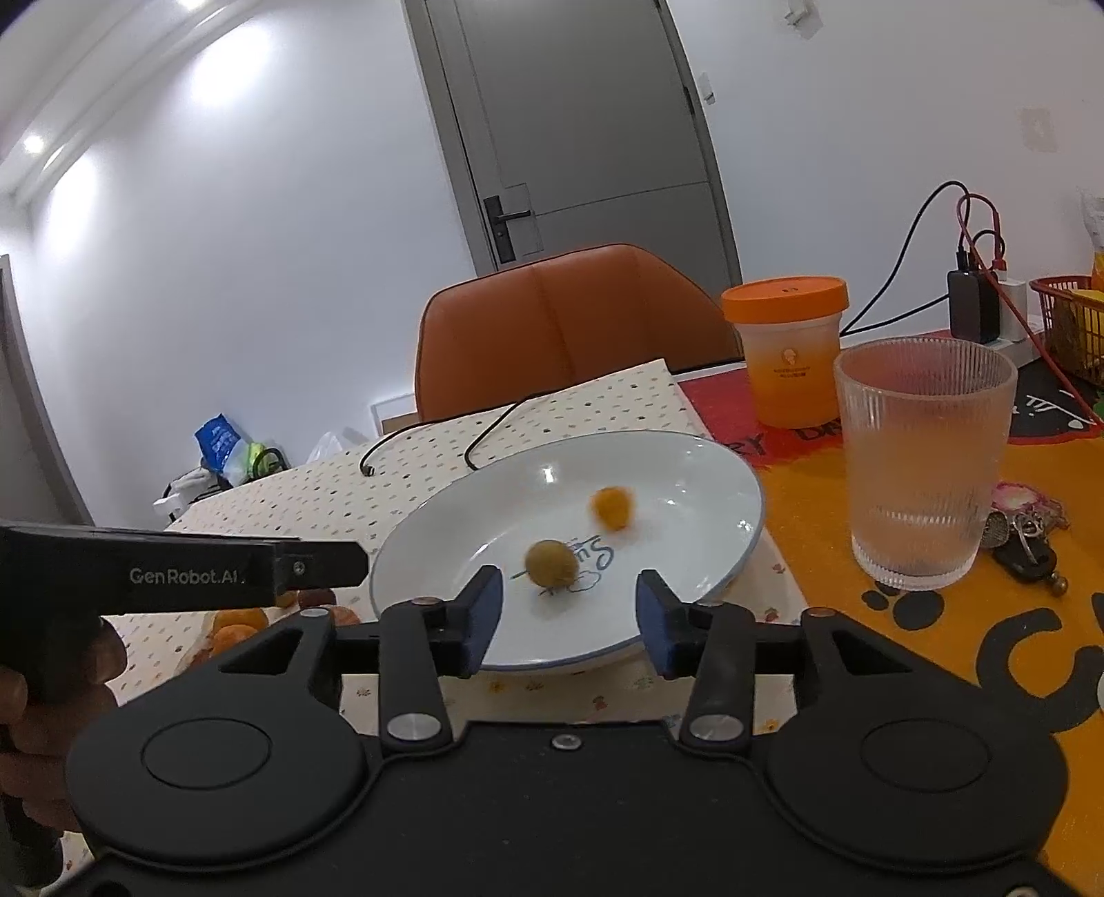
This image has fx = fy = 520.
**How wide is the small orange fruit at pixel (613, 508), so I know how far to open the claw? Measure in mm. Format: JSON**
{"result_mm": 25}

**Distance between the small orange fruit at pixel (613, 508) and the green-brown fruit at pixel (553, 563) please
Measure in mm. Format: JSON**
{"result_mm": 57}

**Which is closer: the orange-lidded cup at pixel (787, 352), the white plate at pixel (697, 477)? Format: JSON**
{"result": "white plate"}

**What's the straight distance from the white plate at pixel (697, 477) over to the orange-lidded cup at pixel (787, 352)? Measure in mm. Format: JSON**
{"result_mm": 135}

